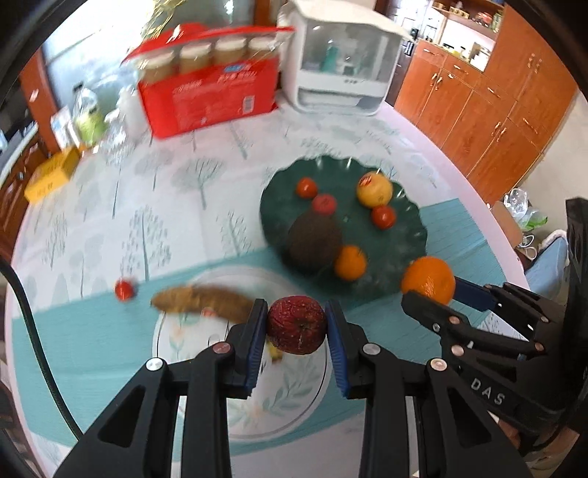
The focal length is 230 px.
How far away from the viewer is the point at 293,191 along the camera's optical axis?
321 millimetres

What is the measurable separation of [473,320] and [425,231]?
0.549ft

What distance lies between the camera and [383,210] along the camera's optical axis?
297 mm

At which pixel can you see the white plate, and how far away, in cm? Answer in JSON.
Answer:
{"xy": [287, 408], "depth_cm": 19.5}

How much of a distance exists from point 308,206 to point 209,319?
7.83 inches

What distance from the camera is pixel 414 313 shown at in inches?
5.27

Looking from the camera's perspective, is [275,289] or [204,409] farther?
[275,289]

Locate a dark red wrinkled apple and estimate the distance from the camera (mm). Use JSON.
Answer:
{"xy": [296, 324], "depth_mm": 103}

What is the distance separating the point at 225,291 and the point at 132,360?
0.152 m

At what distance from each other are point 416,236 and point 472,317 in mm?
166

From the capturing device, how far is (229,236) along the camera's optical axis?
0.289 m

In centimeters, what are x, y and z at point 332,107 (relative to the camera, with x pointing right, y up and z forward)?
(10.1, 35.6, 48.1)

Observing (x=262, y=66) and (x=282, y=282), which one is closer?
(x=282, y=282)

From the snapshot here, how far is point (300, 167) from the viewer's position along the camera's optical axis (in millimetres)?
334

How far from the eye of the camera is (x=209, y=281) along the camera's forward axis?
10.10 inches

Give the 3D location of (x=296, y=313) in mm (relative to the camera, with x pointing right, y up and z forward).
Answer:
(2, -31, 105)

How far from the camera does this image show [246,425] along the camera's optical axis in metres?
0.180

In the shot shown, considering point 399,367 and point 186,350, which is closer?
point 399,367

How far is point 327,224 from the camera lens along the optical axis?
0.786 feet
